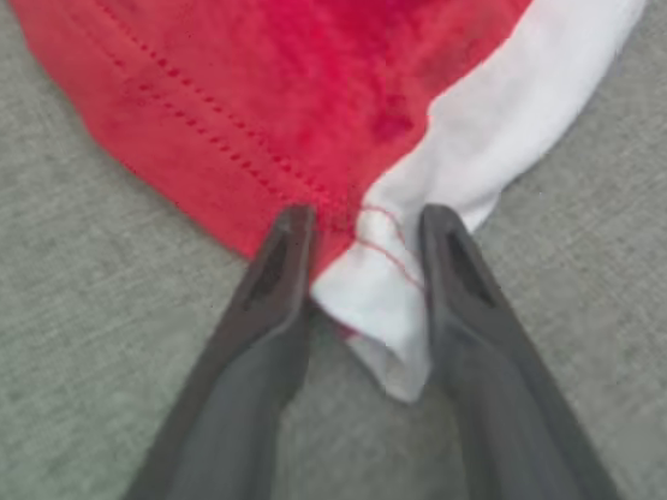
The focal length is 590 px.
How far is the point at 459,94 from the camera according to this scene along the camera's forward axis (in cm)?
10.3

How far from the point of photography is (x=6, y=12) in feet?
0.40

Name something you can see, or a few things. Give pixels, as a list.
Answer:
- white hem band [566,46]

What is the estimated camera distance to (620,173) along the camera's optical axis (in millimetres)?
106

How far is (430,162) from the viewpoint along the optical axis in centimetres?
9.8

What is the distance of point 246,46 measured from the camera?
0.10m

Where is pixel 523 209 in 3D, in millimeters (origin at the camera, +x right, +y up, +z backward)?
(34, 7, -103)

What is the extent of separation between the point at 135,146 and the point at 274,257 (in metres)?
0.04

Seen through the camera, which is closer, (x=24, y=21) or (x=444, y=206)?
(x=444, y=206)

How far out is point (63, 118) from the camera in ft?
0.36

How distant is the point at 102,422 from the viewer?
3.47 inches

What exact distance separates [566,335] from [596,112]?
0.155ft

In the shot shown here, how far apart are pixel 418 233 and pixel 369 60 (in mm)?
36

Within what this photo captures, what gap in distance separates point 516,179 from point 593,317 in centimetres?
2.8

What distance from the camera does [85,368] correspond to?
91 mm

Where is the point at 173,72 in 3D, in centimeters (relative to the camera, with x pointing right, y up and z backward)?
(-2.8, 3.1, -10.3)
